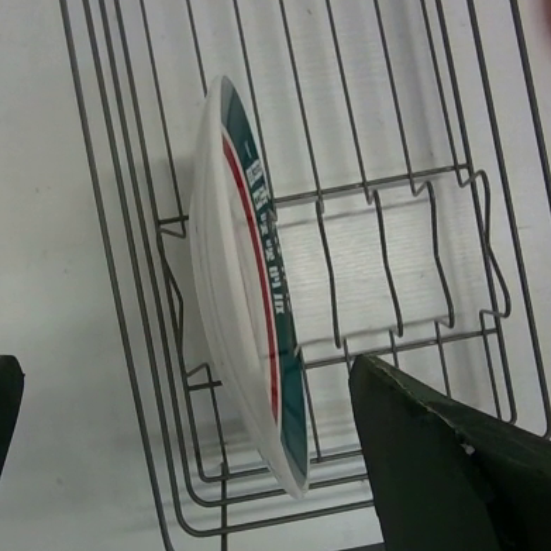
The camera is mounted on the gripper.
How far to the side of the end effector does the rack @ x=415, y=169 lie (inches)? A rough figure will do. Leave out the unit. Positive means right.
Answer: 6
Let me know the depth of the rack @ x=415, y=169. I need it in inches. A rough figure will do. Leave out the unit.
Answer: 15
